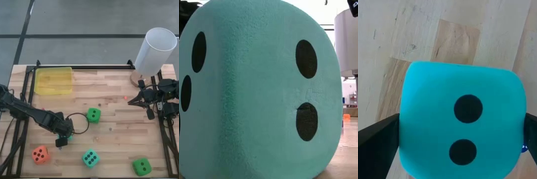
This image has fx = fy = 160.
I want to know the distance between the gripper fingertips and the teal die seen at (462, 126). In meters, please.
0.015 metres.
